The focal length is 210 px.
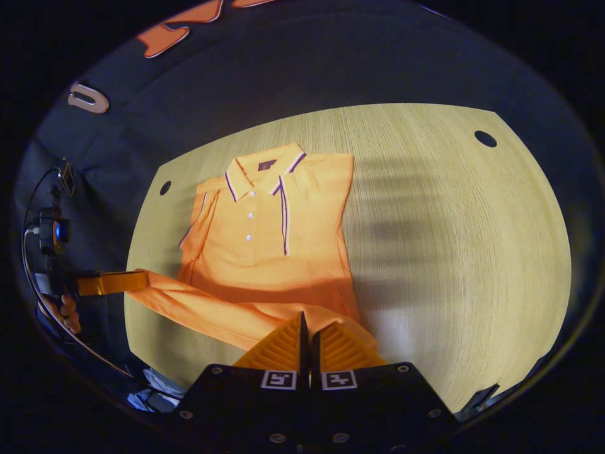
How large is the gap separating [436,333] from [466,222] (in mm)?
179

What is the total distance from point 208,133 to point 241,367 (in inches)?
23.52

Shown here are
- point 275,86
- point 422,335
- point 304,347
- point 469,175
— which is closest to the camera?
point 304,347

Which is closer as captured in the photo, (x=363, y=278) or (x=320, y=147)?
(x=363, y=278)

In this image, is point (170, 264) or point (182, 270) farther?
point (170, 264)

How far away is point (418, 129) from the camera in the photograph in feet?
1.007

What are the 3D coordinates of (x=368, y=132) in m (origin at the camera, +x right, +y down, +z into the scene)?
(0.127, -0.208, 0.339)

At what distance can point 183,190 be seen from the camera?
0.451 metres

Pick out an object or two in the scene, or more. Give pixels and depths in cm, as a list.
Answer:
- table (456, 252): 21.2 cm

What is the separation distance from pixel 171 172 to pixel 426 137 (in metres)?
0.693

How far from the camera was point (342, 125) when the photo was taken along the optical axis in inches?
14.50

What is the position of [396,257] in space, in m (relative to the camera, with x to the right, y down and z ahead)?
(0.121, 0.044, 0.240)

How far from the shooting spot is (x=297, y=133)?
0.397 metres

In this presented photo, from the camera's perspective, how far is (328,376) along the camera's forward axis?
6.2cm

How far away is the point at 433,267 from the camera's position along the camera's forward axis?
0.217 m

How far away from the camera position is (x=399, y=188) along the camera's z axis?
0.904ft

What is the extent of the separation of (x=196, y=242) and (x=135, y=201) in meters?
0.603

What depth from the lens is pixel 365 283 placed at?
0.240m
